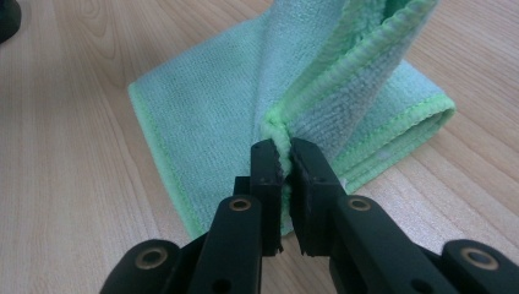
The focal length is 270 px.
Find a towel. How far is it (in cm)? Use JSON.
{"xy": [369, 108], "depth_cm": 8.6}
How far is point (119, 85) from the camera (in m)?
0.189
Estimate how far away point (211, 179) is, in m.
0.108
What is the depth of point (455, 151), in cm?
10.9
